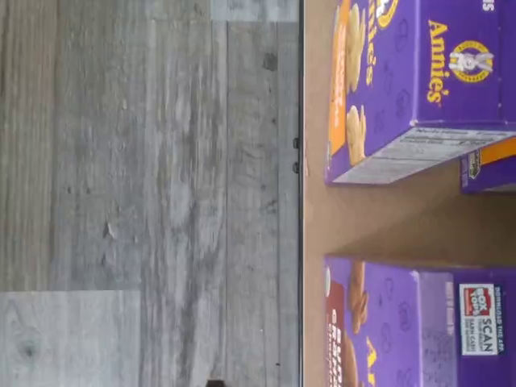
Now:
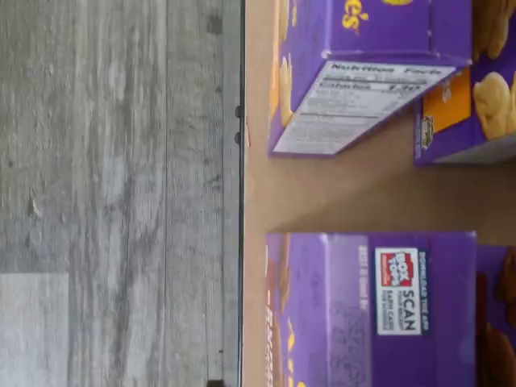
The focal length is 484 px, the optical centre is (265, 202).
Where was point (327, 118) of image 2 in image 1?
[395, 160]
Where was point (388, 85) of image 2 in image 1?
[458, 141]
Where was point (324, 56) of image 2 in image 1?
[412, 123]
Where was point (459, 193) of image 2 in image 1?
[505, 218]
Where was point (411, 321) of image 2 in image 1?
[489, 344]
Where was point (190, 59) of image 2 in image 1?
[248, 93]
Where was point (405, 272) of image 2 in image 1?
[484, 304]
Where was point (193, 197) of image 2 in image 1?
[251, 220]
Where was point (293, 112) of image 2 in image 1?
[366, 156]
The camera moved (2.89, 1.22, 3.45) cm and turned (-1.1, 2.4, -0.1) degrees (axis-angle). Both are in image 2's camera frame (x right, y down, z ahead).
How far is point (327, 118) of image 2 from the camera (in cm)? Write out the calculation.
Match in image 1: (395, 160)
Lens distortion: small
With the camera's turn undone = (395, 160) rotated by (1.1, -2.4, 0.1) degrees = (374, 151)
Parallax in x = 374 - 327 = 47 px
Pixels from centre = 374 - 265 = 109 px
Depth = (focal length * move right - pixels from centre * move ahead) / parallax = (484 * 2.89 - 109 * 3.45) / 47 = (1398.76 - 376.05) / 47 = 1022.71 / 47 = 21.8 cm
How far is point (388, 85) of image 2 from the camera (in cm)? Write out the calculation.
Match in image 1: (458, 141)
Lens distortion: small
With the camera's turn undone = (458, 141) rotated by (1.1, -2.4, 0.1) degrees = (435, 133)
Parallax in y = 133 - 85 = 48 px
Pixels from centre = 133 - 202 = -69 px
Depth = (focal length * move down - pixels from centre * move ahead) / parallax = (484 * 1.22 - (-69) * 3.45) / 48 = (590.48 - (-238.05)) / 48 = 828.53 / 48 = 17.3 cm
